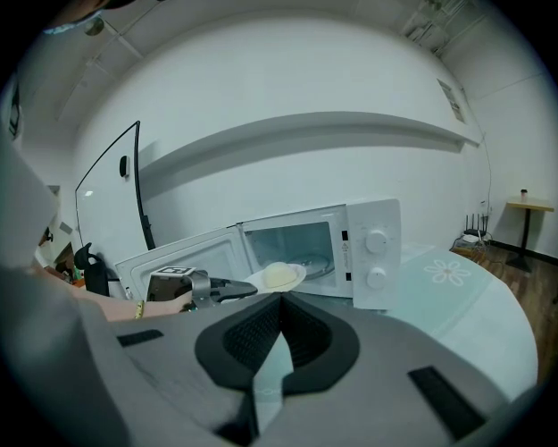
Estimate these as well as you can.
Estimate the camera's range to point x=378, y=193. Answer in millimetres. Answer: It's about 773 millimetres away.
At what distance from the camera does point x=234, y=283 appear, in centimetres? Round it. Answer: 24 centimetres, roughly.
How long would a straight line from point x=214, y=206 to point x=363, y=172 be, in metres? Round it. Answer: My estimate is 0.98 metres.
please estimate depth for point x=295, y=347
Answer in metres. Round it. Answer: 0.08 metres from the camera.
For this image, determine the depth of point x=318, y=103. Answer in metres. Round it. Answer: It's roughly 0.57 metres from the lens.
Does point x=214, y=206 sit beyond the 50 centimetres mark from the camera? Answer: yes
